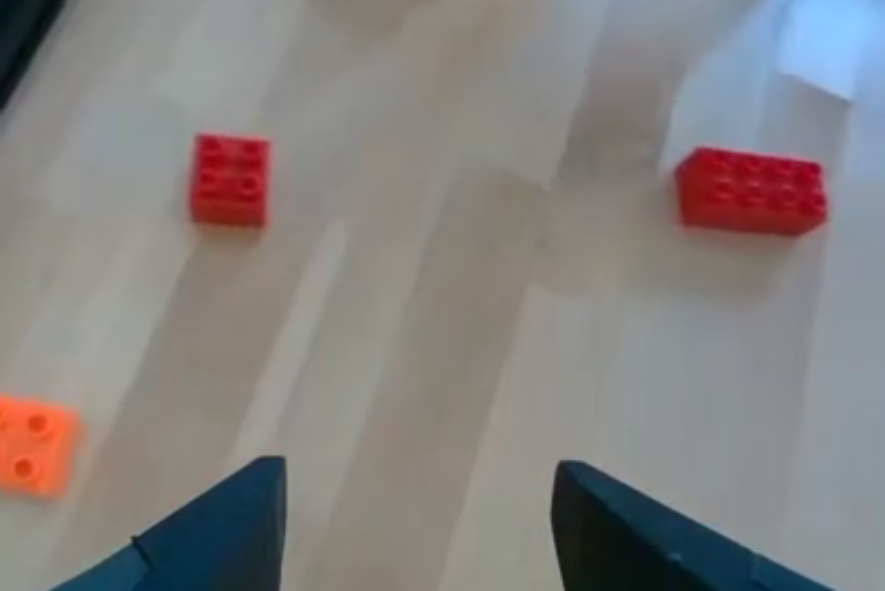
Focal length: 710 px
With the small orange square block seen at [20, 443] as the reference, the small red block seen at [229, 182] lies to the right in the picture.
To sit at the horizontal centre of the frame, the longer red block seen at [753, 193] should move left.
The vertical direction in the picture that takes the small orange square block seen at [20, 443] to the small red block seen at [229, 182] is up.
